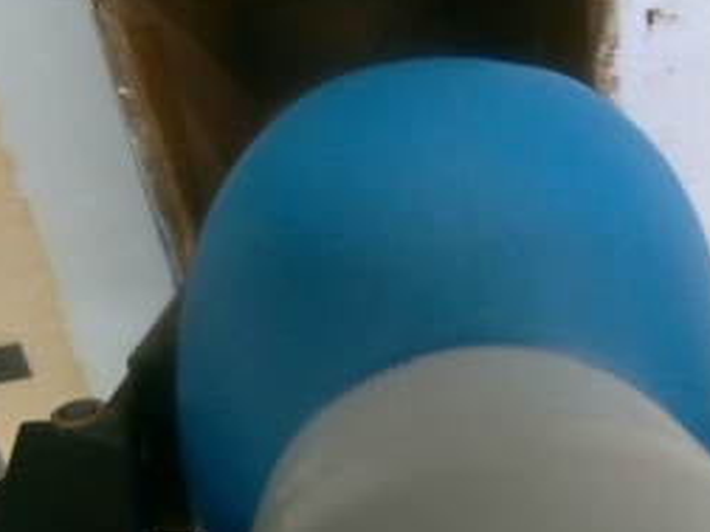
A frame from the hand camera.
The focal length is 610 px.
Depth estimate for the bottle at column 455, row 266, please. 3.0 in.
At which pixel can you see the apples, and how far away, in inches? Not in this picture.
